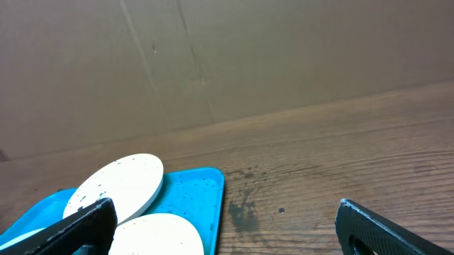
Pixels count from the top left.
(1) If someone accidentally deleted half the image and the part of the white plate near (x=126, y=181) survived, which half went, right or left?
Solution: right
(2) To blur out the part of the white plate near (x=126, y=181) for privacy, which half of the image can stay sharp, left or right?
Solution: right
